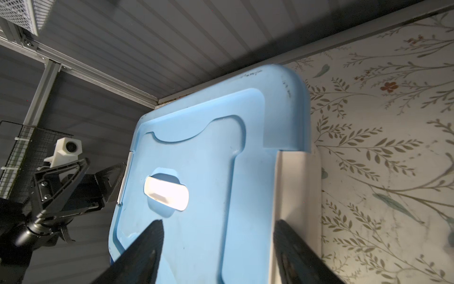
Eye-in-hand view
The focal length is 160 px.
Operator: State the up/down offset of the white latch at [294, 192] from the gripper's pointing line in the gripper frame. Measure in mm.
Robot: Up: 16 mm.
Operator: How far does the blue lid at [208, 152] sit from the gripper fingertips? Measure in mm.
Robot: 75 mm.
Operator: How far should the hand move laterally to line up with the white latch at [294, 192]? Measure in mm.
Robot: Right: 48 mm.
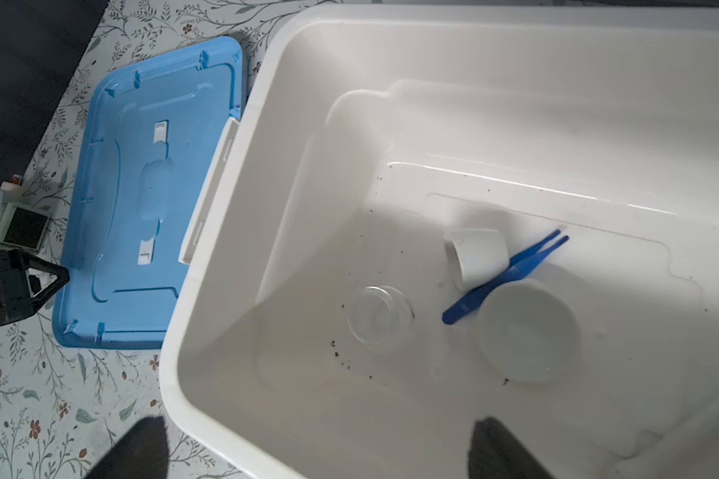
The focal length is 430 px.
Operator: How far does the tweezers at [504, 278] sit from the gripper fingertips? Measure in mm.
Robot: 262 mm.
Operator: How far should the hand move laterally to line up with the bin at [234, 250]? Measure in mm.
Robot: Left: 48 mm.
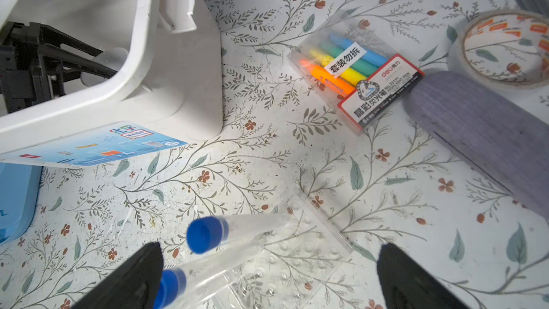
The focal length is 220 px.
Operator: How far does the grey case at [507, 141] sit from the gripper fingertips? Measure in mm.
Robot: 227 mm.
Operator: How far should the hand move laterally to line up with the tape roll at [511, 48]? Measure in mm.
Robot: Right: 268 mm.
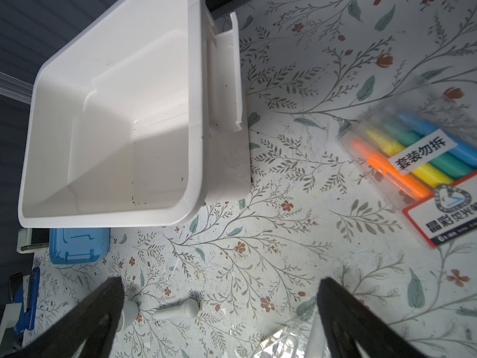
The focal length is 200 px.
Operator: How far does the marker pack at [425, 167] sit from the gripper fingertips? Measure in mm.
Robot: 235 mm.
